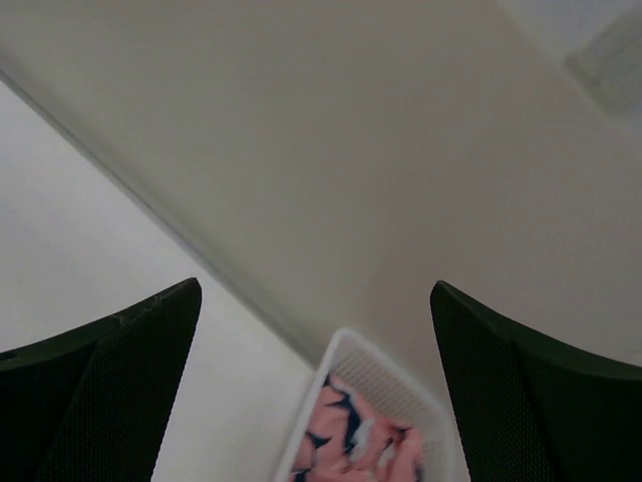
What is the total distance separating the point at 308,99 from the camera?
0.505m

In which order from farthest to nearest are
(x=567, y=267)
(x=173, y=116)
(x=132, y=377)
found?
(x=173, y=116) > (x=567, y=267) > (x=132, y=377)

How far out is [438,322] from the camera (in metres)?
0.138

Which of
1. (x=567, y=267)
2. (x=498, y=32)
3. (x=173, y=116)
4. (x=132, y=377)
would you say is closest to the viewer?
(x=132, y=377)

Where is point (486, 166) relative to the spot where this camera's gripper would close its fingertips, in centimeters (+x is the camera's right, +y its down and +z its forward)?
(19.2, -10.5, 31.9)

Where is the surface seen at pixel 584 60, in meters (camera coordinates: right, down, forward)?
(0.278, -0.194, 0.425)

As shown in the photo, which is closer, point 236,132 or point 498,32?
point 498,32

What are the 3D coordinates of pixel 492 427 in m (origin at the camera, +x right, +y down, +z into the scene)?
(0.039, 0.045, 0.093)

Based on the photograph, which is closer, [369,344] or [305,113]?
[305,113]

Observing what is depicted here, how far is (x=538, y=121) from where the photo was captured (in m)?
0.430

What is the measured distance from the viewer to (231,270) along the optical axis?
67.3 cm

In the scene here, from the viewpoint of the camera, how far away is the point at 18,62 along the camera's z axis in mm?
639

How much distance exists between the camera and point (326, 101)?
1.632 ft

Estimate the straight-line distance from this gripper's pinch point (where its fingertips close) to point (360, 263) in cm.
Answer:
44.5

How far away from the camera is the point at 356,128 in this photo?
1.640 ft

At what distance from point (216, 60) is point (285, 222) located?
243 mm

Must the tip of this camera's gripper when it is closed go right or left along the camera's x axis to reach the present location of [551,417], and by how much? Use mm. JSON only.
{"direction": "right", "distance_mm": 45}

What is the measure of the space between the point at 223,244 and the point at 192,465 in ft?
1.080

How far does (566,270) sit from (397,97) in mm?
301

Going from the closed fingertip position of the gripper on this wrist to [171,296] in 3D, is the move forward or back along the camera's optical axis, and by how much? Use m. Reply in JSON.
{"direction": "back", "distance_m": 0.025}

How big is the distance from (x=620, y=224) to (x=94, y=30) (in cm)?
74.5

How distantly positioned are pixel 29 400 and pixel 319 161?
492mm

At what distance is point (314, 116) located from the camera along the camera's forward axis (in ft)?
1.682

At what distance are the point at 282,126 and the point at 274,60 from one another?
0.082 metres

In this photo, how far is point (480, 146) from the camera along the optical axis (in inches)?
18.11

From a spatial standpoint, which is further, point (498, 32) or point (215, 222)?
point (215, 222)

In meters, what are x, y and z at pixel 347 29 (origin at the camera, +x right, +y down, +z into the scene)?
(0.020, -0.240, 0.451)
